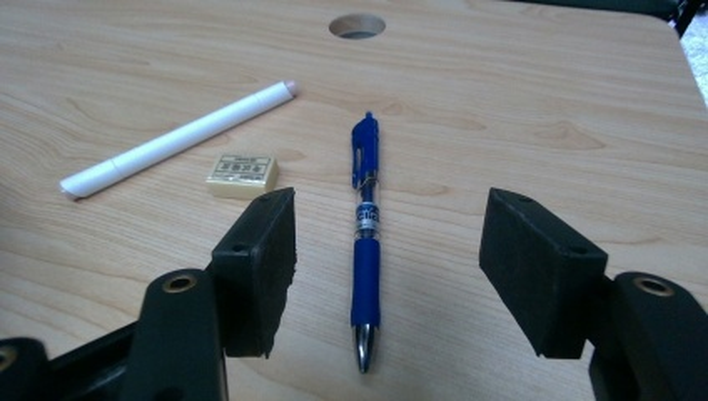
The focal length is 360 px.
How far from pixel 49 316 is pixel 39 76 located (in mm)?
227

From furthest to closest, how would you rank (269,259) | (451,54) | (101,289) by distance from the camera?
(451,54), (101,289), (269,259)

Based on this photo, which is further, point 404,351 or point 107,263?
point 107,263

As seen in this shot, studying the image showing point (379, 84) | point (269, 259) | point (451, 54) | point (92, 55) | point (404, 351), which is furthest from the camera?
point (92, 55)

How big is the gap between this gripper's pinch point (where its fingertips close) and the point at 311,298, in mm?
62

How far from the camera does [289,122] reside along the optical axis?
23.2 cm

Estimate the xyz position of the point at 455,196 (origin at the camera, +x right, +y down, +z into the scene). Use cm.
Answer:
(5.3, -0.2, 18.8)

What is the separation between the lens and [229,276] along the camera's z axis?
0.070 meters

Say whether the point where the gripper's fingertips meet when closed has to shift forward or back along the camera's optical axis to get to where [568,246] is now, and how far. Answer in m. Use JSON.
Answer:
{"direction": "back", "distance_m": 0.042}

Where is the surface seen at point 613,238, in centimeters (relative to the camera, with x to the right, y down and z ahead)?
(12.2, 1.8, 16.8)

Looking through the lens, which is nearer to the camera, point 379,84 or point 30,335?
point 30,335

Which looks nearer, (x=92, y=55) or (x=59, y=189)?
(x=59, y=189)

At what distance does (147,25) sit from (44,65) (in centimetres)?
9.0

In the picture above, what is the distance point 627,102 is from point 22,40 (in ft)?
1.593

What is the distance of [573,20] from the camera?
307mm

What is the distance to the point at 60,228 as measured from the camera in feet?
0.605

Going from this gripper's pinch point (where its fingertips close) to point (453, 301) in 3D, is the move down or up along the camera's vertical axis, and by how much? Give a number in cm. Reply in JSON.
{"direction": "down", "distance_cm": 3.6}

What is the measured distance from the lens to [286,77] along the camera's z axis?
0.874 feet

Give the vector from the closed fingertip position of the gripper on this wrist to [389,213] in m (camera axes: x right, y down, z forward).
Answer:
(0.009, 0.000, 0.070)

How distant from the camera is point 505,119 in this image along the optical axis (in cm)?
22.6

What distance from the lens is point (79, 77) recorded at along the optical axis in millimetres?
279

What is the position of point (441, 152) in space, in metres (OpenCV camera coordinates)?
(0.051, -0.027, 0.209)

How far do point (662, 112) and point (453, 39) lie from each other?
15.2 centimetres

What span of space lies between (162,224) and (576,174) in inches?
8.63

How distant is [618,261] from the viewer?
16.1 cm

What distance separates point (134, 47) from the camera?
30.6 cm

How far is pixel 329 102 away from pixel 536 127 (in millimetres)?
132
